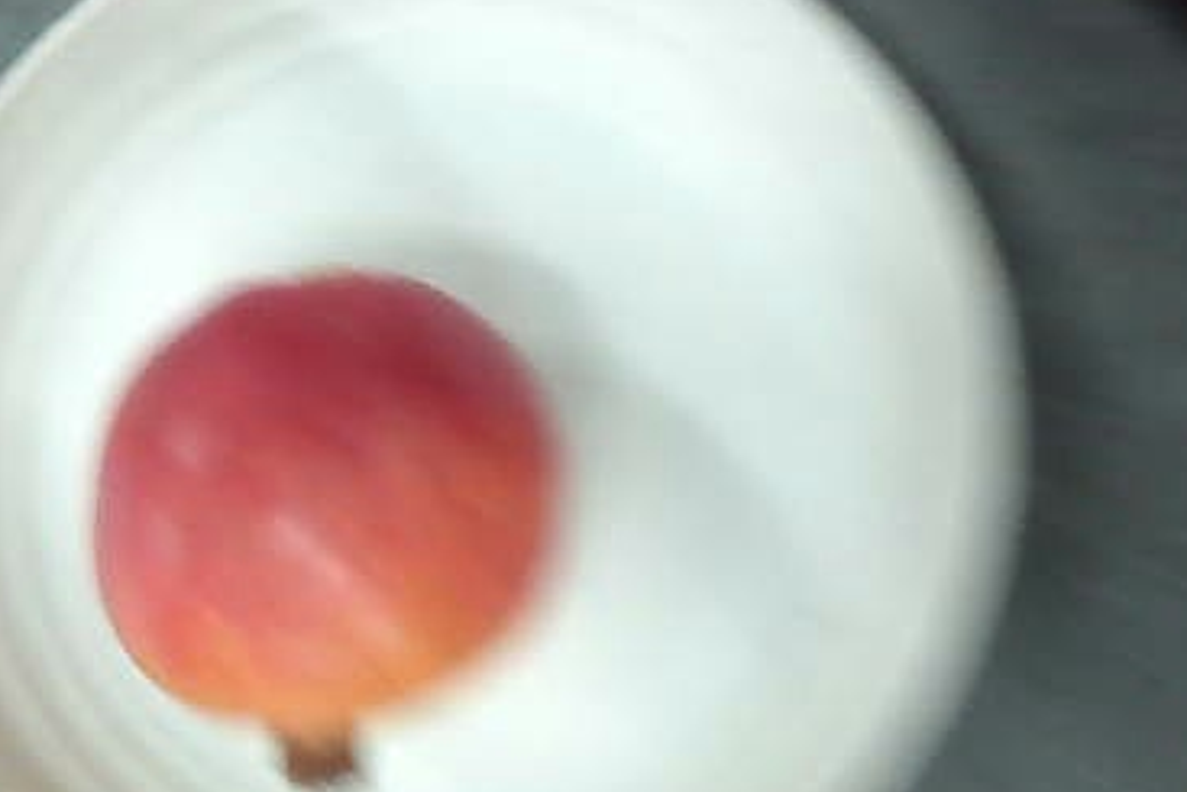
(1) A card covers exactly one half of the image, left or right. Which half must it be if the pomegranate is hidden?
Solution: left
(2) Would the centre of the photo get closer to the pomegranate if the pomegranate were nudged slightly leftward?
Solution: no
